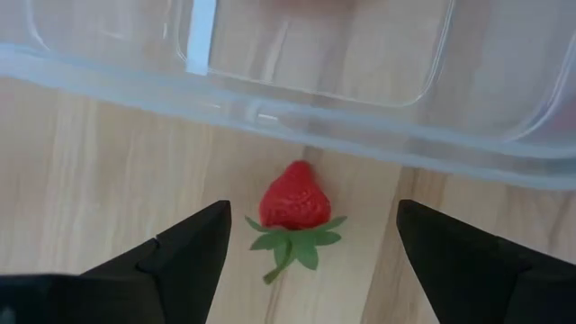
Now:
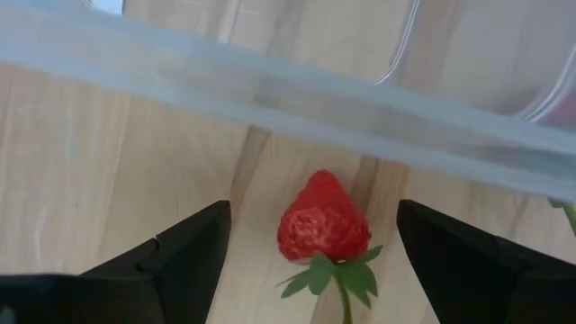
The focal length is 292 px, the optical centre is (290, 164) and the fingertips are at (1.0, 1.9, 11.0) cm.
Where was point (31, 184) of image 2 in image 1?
[145, 193]
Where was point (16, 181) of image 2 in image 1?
[135, 191]
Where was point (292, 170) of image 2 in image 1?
[342, 179]
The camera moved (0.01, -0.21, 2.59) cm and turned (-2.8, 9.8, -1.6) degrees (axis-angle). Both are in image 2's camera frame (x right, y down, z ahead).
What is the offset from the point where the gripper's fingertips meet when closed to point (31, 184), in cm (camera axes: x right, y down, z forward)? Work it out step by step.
Same point in image 1: (145, 193)
Lens distortion: small
Corrected for the turn = (145, 193) rotated by (2.8, -9.8, 1.6) degrees = (76, 176)
Shift in x = 76 - 31 = 45 px
Pixels from centre = 76 - 290 = -214 px
Depth = (focal length * move right - pixels from centre * move ahead) / shift = (292 * 0.01 - (-214) * 2.59) / 45 = (2.92 - (-554.26)) / 45 = 557.18 / 45 = 12.4 cm
Right of the camera ~ -11.2 cm
Down from the camera ~ 0.8 cm
From the fingertips = (right, down, depth) - fingertips = (-11.2, 0.8, 12.4) - (1.0, 1.9, 11.0) = (-12.2, -1.1, 1.4) cm
Between the fingers? no
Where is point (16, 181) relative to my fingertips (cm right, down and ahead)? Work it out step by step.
Same point in image 1: (135, 191)
Lens distortion: small
Corrected for the turn = (135, 191) rotated by (2.8, -9.8, 1.6) degrees = (64, 173)
Shift in x = 64 - 16 = 48 px
Pixels from centre = 64 - 290 = -226 px
Depth = (focal length * move right - pixels from centre * move ahead) / shift = (292 * 0.01 - (-226) * 2.59) / 48 = (2.92 - (-585.34)) / 48 = 588.26 / 48 = 12.3 cm
Right of the camera ~ -11.7 cm
Down from the camera ~ 0.7 cm
From the fingertips = (right, down, depth) - fingertips = (-11.7, 0.7, 12.3) - (1.0, 1.9, 11.0) = (-12.7, -1.2, 1.3) cm
Between the fingers? no
